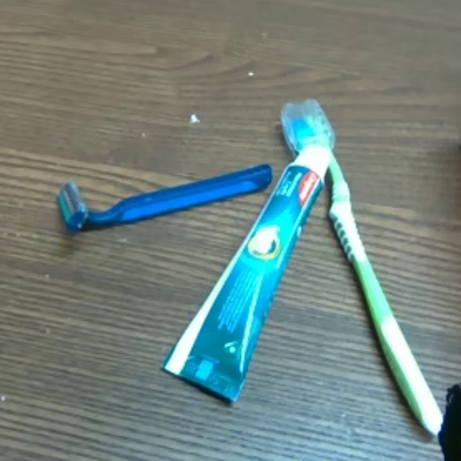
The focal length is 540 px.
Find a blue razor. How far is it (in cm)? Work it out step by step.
Pixel: (163, 195)
Opposite edges: (59, 209), (259, 191)
Span in pixels = √((259 - 59)² + (209 - 191)²) = 201 px
Actual span ≈ 10.7 cm
Depth = focal length · actual span / span in pixels = 540 · 10.7 / 201 = 28.7 cm
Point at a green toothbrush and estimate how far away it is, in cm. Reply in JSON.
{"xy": [363, 268], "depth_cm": 26.1}
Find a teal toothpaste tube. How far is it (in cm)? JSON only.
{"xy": [252, 275], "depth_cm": 24.3}
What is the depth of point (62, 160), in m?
0.30
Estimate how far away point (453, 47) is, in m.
0.40
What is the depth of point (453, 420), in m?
0.09
